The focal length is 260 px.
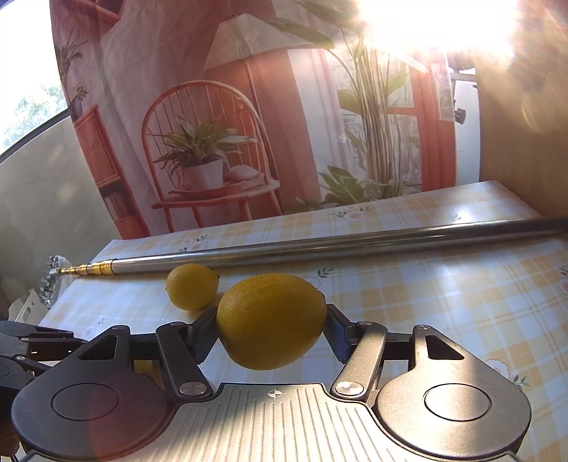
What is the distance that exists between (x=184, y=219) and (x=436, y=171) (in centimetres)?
80.1

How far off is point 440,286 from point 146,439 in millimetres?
279

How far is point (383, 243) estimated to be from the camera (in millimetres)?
290

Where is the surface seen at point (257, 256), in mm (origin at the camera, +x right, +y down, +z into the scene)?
(-20, 10, 336)

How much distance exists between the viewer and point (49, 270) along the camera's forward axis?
530 millimetres

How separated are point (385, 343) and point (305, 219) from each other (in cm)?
35.9

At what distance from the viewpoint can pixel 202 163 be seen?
74.2cm

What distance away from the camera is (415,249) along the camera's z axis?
281mm

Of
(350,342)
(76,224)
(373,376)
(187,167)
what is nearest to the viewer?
(373,376)

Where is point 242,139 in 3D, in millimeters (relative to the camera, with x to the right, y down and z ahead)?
(-82, -296, 675)

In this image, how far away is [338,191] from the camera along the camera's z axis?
700 millimetres

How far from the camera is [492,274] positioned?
21.6 cm

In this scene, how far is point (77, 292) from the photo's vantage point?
1.383ft

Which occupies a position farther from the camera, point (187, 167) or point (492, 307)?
point (187, 167)

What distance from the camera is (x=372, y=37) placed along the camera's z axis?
17.07 inches

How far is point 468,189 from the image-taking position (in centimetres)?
38.3

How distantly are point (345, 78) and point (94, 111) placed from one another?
81.9 cm

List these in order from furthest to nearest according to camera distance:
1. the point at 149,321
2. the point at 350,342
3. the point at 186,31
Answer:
the point at 186,31, the point at 149,321, the point at 350,342

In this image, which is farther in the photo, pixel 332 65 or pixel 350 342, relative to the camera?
pixel 332 65

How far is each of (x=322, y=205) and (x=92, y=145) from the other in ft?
2.792

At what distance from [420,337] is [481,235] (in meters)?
0.270

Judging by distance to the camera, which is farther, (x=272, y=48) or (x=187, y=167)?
(x=187, y=167)

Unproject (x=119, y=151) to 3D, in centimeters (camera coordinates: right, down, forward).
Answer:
(-53.3, -33.7, 76.5)
